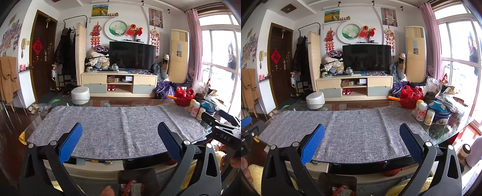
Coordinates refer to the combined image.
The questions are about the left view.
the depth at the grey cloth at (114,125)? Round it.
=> about 47 centimetres
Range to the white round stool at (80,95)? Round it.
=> about 130 centimetres
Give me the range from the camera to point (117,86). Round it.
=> about 197 centimetres
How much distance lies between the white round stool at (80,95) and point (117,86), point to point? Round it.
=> about 88 centimetres
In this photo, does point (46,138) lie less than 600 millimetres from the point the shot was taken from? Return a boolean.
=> true
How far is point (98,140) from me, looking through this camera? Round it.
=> about 36 centimetres
